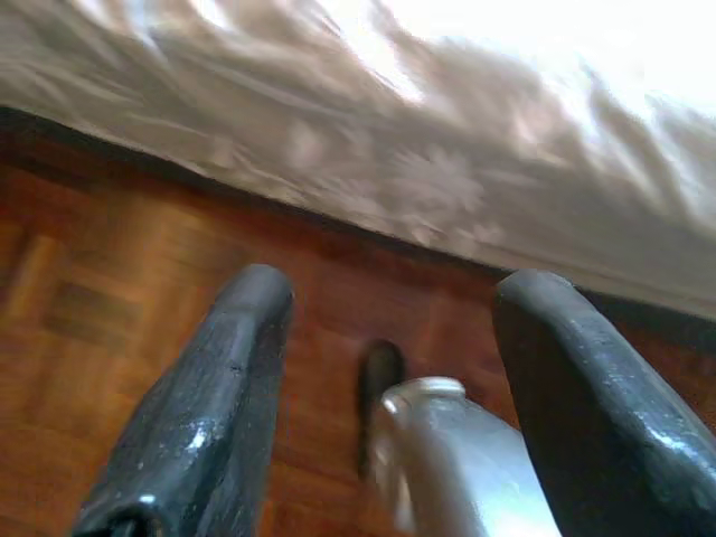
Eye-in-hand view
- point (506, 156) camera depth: 319 mm
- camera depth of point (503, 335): 98 mm
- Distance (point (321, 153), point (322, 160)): 12 mm
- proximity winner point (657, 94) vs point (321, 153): point (657, 94)
